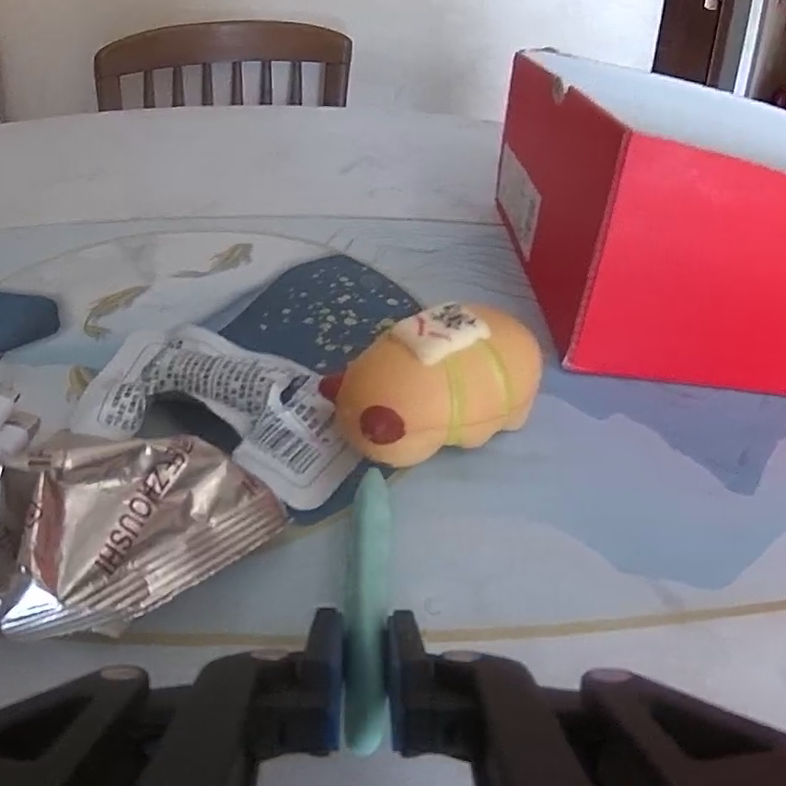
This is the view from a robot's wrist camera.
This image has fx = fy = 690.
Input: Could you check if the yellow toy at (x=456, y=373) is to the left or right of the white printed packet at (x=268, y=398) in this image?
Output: right
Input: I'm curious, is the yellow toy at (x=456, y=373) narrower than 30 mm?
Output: No
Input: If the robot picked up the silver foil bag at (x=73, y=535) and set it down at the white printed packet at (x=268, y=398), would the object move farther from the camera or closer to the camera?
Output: farther
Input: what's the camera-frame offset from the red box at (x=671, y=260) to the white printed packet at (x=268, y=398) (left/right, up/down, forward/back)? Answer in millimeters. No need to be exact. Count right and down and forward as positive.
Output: -152, +57, -14
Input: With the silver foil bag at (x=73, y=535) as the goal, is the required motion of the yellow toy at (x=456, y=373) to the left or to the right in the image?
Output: left
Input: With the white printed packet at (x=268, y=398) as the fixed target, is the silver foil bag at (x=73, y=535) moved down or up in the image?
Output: up
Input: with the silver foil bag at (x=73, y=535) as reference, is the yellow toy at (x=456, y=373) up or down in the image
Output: up
